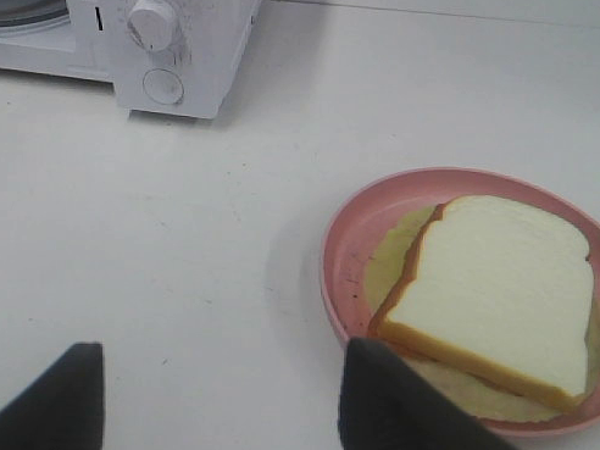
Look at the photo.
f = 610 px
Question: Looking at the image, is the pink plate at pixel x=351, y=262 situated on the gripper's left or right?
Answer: Right

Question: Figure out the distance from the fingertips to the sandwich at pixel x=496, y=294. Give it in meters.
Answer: 0.298 meters

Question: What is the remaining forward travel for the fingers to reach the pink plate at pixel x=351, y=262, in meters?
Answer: 0.301 meters

